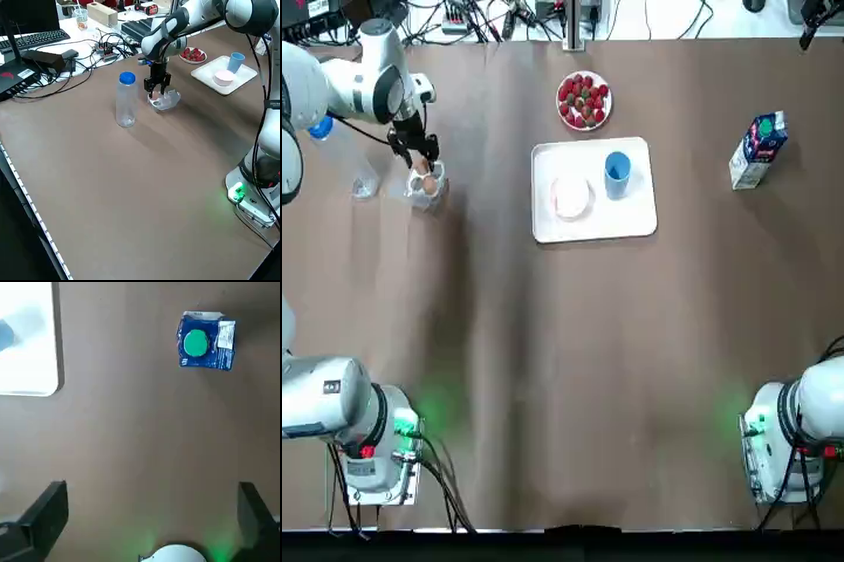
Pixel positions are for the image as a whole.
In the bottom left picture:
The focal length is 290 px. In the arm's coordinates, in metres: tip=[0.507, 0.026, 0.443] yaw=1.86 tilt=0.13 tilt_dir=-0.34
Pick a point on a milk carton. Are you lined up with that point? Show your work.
Milk carton: at (206, 341)
Going straight down, the gripper lands at: (184, 363)
Gap right in the image ≈ 0.035 m
Gap up in the image ≈ 0.059 m
Image right, in the arm's axes = (cos(yaw), sin(yaw)) = (cos(1.86), sin(1.86)) = (-0.285, 0.958)
Image up, in the arm's axes = (-sin(yaw), cos(yaw)) = (-0.958, -0.285)
Move = gap right × image right + gap up × image up = 0.035 × (-0.285, 0.958) + 0.059 × (-0.958, -0.285) = (-0.066, 0.017) m
New position = tip + move = (0.507, 0.026) + (-0.066, 0.017) = (0.441, 0.043) m
Distance to move = √((-0.066)² + 0.017²) = 0.068 m
Lined up (within 0.02 m)? 0.068 ≥ 0.02, so no
